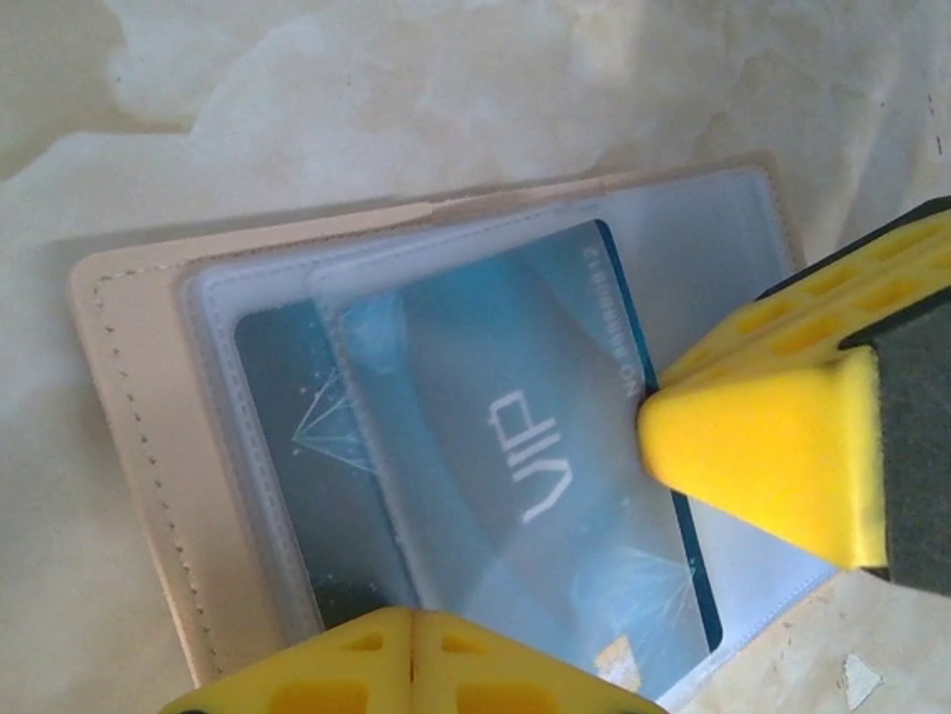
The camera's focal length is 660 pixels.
Operator: The darker card seen at [292, 451] sits toward which compass direction, east or west, if this photo was taken with the camera level and looking south?
Robot: East.
Operator: In a mirror-image copy of the picture, is the darker card seen at [292, 451] farther left than the blue card seen at [534, 451]?
Robot: No.
Operator: Moving sideways at a steady speed, the card holder seen at [139, 482] would exit the picture slowest by heading which way, right or left?
Robot: Right.
